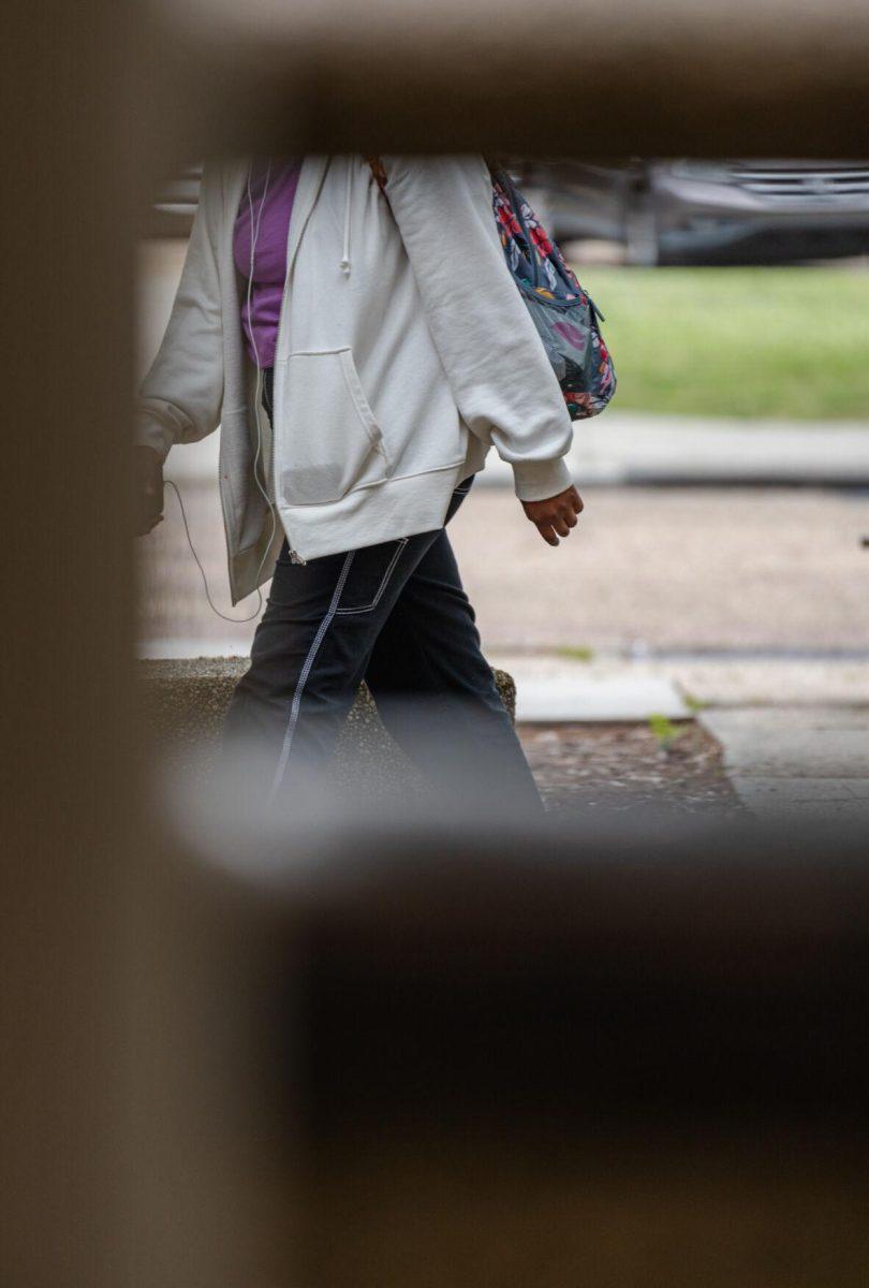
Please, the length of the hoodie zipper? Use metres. 0.62
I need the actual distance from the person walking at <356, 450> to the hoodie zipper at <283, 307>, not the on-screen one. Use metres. 0.24
